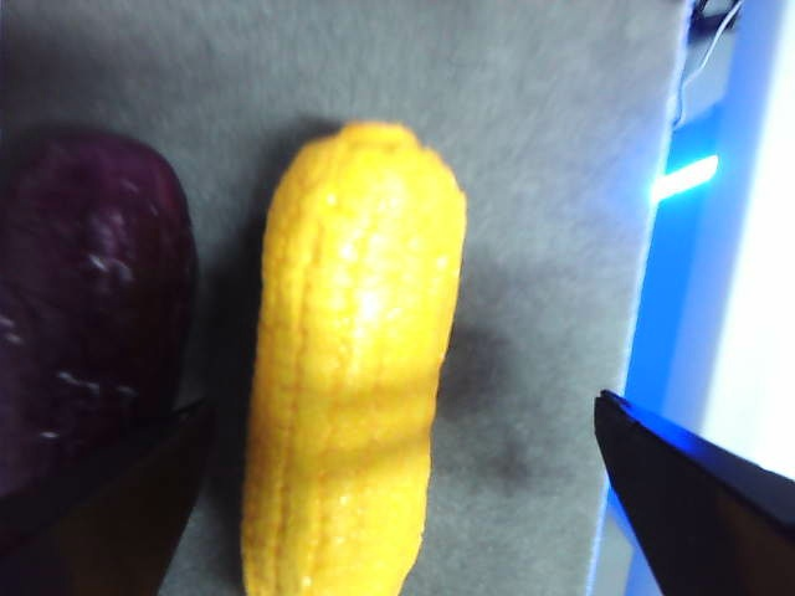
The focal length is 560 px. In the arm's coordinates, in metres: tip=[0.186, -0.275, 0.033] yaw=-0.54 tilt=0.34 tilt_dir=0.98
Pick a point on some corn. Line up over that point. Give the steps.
Corn: at (349, 360)
Going straight down, the gripper lands at: (406, 412)
Gap right in the picture ~ -0.012 m
Gap up in the picture ~ 0.014 m
Picture right, in the arm's axes = (cos(yaw), sin(yaw)) = (cos(-0.54), sin(-0.54)) = (0.858, -0.514)
Picture up, in the arm's axes = (-sin(yaw), cos(yaw)) = (0.514, 0.858)
Move = gap right * picture right + gap up * picture up = -0.012 * (0.858, -0.514) + 0.014 * (0.514, 0.858) = (-0.003, 0.018) m
Goal = tip + move = (0.186, -0.275) + (-0.003, 0.018) = (0.183, -0.257) m
Distance to move = sqrt((-0.003)**2 + 0.018**2) = 0.018 m
Lined up before moving (within 0.02 m)? 0.018 < 0.02, so yes
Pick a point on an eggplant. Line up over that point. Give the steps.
Eggplant: at (87, 312)
Going straight down, the gripper lands at: (406, 412)
Gap right in the picture ~ -0.067 m
Gap up in the picture ~ 0.024 m
Picture right, in the arm's axes = (cos(yaw), sin(yaw)) = (cos(-0.54), sin(-0.54)) = (0.858, -0.514)
Picture up, in the arm's axes = (-sin(yaw), cos(yaw)) = (0.514, 0.858)
Move = gap right * picture right + gap up * picture up = -0.067 * (0.858, -0.514) + 0.024 * (0.514, 0.858) = (-0.045, 0.055) m
Goal = tip + move = (0.186, -0.275) + (-0.045, 0.055) = (0.141, -0.220) m
Distance to move = sqrt((-0.045)**2 + 0.055**2) = 0.071 m
Lined up before moving (within 0.02 m)? 0.071 >= 0.02, so no
